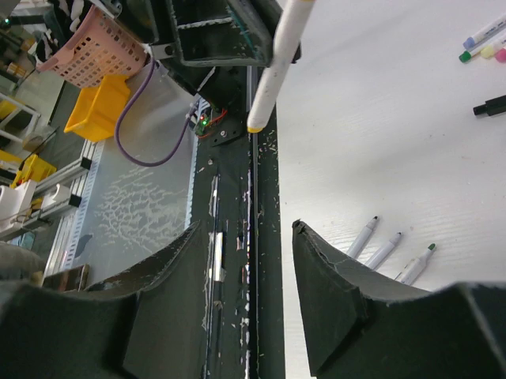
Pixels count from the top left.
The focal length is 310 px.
[request] Is the separation between the cap near <464, 57> and the tool tip below 20 cm?
[reply] no
[request] If the hand keeps moving straight where it points, how far until the fingertips are level with the white pen near <356, 249>? I need it in cm. Digits only.
[reply] 7.7
[request] Is the white pen near <356, 249> further left than the gripper is?
[reply] no
